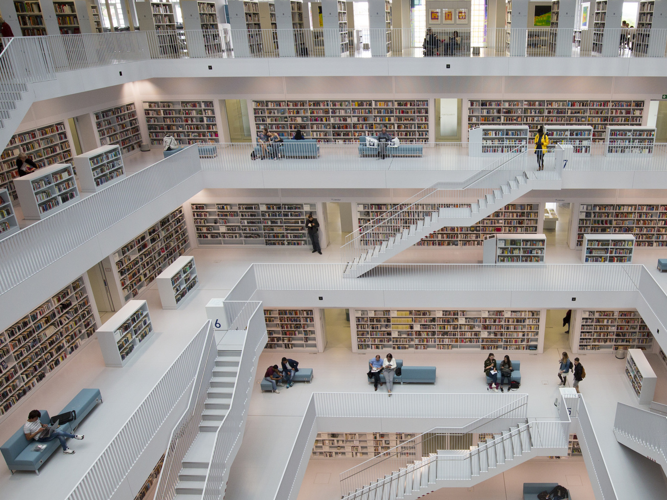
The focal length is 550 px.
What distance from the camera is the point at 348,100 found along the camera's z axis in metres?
16.7

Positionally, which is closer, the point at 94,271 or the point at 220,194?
the point at 94,271

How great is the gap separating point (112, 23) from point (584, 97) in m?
16.3

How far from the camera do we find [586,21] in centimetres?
1782

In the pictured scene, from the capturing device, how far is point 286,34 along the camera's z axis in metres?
15.2

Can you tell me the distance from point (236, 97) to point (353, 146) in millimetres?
3749

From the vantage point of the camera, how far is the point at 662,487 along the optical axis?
9.22 metres

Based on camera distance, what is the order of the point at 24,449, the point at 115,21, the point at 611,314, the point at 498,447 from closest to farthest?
the point at 24,449 → the point at 498,447 → the point at 611,314 → the point at 115,21

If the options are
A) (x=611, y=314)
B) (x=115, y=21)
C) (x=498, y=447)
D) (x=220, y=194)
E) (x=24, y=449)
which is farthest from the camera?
(x=115, y=21)

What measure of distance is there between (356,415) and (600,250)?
770 cm

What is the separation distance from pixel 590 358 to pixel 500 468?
15.3 feet

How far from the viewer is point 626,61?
1346cm

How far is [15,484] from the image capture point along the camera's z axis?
932 centimetres

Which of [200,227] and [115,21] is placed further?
[115,21]

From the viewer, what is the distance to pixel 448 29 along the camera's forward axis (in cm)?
1590

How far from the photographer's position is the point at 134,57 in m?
15.9

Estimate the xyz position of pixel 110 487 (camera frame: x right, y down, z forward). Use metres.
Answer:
(-3.07, 3.38, 8.54)

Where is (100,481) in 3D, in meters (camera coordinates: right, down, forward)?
(-3.12, 3.21, 8.34)

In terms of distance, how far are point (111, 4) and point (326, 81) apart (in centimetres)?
899

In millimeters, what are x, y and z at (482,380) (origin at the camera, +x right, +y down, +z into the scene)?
(3844, 3384, 13644)

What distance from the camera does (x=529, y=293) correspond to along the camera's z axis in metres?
12.9

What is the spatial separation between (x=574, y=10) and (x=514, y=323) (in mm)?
8493

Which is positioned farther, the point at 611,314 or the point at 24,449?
the point at 611,314
